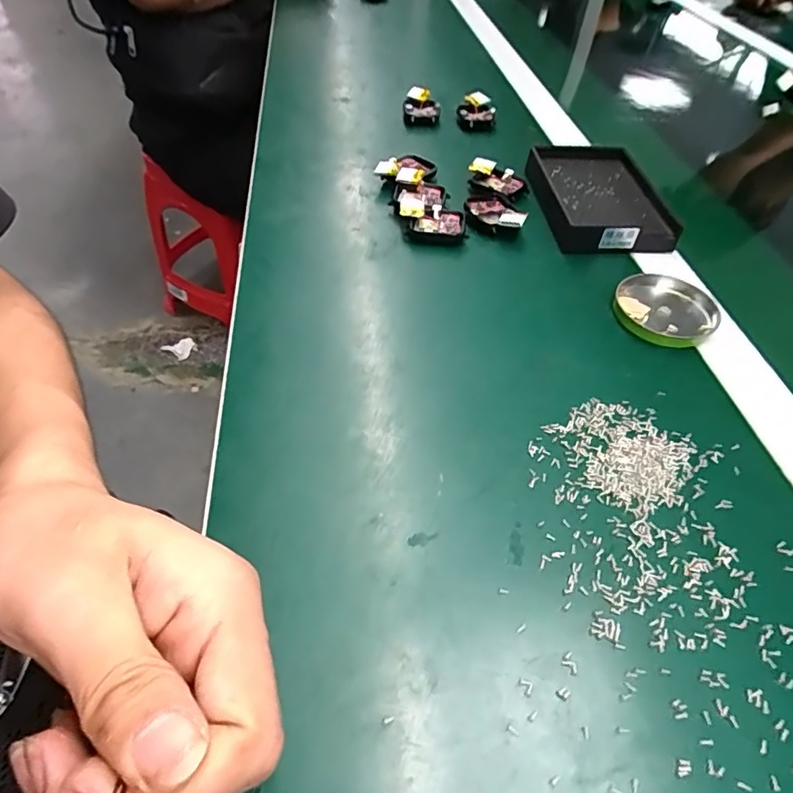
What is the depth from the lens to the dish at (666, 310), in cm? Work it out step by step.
Edge pixels: (613, 294), (717, 329)
Physical size across the view ≈ 7.5 cm
Apparent size = √((717 − 613)² + (329 − 294)²) = 110 px
Focal length ≈ 520 px
Depth = focal length × physical size / apparent size = 520 × 7.5 / 110 = 35.5 cm
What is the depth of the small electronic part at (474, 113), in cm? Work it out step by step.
Edge pixels: (476, 90), (476, 130)
Physical size across the view ≈ 4.3 cm
Apparent size = 130 − 90 = 40 px
Depth = focal length × physical size / apparent size = 520 × 4.3 / 40 = 55.9 cm
